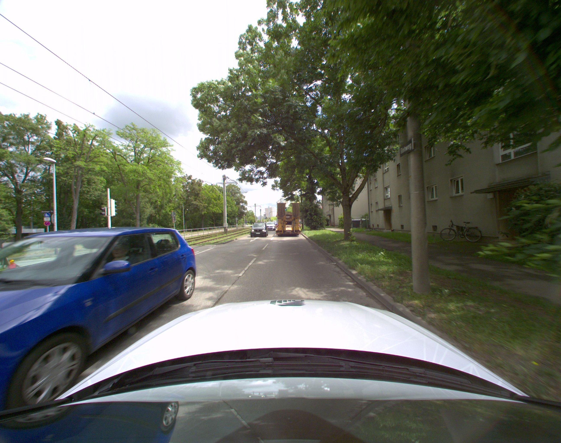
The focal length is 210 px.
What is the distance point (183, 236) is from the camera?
4.38 meters

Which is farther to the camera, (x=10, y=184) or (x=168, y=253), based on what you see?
(x=10, y=184)

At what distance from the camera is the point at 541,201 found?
69.5 inches

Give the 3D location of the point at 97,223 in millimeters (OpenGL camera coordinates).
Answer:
(-40102, -775, -44933)

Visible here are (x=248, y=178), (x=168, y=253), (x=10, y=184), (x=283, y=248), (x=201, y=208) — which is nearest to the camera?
(x=168, y=253)

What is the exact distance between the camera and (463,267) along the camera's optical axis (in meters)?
5.57

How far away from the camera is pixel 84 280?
2230mm

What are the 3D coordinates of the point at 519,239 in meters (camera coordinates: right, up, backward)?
(2.02, -0.16, -1.80)

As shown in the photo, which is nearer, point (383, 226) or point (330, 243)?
point (330, 243)

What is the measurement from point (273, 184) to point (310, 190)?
17.3 meters

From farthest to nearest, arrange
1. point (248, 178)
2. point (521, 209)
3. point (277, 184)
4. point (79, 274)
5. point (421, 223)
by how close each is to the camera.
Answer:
point (277, 184) → point (248, 178) → point (421, 223) → point (79, 274) → point (521, 209)

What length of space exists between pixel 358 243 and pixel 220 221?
61124mm

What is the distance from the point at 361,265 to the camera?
5.75 m

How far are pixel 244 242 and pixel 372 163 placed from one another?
12239 millimetres

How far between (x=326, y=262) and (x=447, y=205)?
979cm

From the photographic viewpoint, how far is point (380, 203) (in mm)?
23668

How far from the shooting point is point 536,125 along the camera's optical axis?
83.6 inches

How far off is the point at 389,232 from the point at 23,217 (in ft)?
142

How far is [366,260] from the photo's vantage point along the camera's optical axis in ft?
21.2

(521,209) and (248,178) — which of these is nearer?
(521,209)

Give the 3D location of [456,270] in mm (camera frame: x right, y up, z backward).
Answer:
(4395, -1265, -5354)

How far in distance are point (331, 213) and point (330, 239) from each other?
29.2 m

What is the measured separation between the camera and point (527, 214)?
202cm
